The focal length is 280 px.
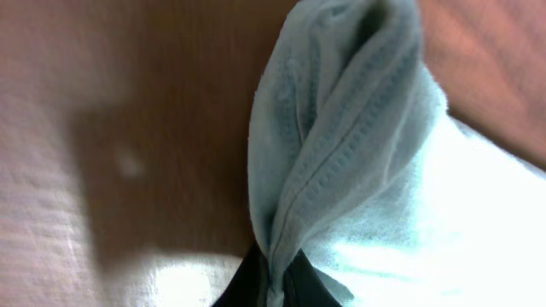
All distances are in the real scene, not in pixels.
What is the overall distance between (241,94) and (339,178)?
0.136ft

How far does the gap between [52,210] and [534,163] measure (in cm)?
19.0

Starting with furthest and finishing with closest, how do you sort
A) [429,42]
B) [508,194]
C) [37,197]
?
[508,194] > [429,42] > [37,197]

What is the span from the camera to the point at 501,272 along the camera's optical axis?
139 mm

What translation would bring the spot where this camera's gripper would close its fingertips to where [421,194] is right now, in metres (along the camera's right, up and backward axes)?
(0.056, 0.018, -0.009)

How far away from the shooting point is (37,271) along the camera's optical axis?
0.078 meters

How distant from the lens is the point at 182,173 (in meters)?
0.084

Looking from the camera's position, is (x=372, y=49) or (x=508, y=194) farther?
(x=508, y=194)

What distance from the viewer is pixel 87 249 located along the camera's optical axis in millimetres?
81

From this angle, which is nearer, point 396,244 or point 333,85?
point 333,85

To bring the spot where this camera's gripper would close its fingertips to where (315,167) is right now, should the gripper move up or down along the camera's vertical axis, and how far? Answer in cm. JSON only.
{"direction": "up", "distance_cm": 2.9}

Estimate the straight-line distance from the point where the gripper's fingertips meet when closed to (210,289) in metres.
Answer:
0.026

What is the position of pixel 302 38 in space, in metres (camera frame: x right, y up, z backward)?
(0.008, 0.033, -0.080)

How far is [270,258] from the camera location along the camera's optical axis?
82 millimetres

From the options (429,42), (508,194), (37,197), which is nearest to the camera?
(37,197)

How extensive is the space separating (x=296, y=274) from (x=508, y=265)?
0.137m

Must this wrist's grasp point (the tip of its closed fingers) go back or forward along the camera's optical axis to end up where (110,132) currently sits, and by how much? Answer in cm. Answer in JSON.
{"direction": "back", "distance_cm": 2.0}

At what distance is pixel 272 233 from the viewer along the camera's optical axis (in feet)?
0.286

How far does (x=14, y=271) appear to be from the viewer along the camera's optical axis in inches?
3.02

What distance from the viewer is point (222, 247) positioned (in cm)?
9.4

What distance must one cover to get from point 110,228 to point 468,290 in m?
0.162

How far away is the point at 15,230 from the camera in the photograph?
0.243ft

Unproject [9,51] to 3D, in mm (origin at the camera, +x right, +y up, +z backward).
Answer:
(-62, 24, -64)

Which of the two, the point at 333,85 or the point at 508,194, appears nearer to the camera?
the point at 333,85

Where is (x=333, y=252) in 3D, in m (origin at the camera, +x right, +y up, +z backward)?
(0.021, -0.036, -0.100)

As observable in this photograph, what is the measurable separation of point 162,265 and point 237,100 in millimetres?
59

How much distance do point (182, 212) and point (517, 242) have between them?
15.9cm
